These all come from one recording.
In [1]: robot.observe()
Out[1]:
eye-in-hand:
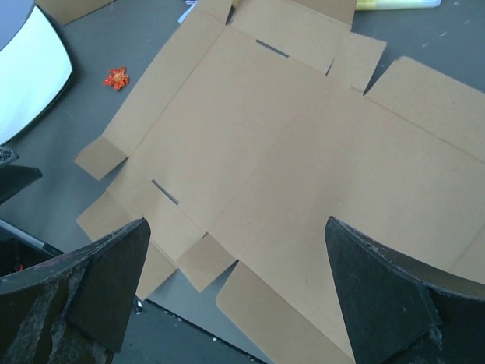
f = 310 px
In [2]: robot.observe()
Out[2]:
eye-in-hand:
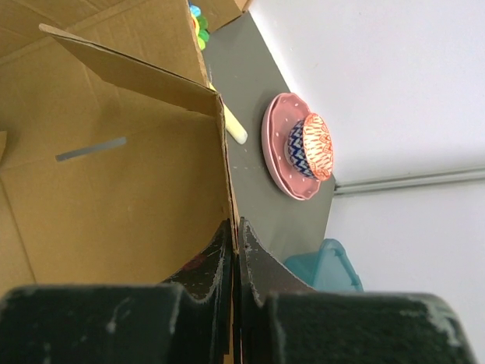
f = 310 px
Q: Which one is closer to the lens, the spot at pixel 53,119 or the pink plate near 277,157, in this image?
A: the spot at pixel 53,119
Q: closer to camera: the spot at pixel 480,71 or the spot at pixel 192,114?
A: the spot at pixel 192,114
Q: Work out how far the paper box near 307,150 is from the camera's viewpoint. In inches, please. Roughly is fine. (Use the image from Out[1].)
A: about 15 inches
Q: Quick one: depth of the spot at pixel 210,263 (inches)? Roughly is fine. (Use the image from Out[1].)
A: about 15 inches
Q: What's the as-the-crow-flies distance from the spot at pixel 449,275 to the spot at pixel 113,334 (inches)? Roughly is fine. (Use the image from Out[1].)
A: about 4 inches
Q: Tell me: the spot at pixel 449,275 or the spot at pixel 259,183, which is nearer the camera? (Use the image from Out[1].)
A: the spot at pixel 449,275
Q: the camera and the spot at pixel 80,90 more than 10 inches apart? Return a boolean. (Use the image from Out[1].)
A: true
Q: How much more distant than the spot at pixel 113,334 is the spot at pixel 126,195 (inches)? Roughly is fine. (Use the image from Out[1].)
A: about 14 inches
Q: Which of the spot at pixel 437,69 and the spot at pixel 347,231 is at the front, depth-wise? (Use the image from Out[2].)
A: the spot at pixel 437,69
